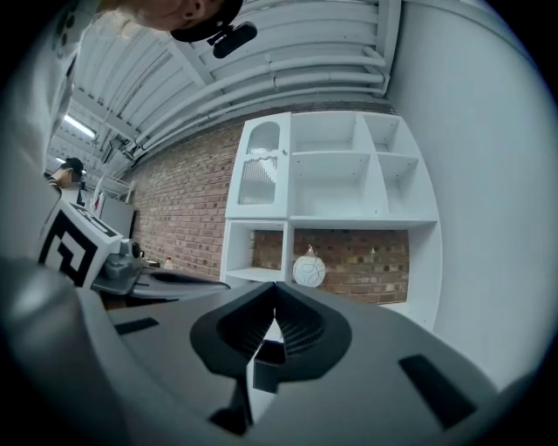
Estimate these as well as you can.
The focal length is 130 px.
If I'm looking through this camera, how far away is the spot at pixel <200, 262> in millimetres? 964 millimeters
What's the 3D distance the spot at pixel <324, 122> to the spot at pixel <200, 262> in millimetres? 1361 millimeters
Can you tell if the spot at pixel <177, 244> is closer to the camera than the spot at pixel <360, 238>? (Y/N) N
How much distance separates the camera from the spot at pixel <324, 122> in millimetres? 677 millimeters
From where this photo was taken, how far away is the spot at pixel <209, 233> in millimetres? 997 millimeters
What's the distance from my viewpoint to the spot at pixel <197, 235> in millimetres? 1029 millimeters
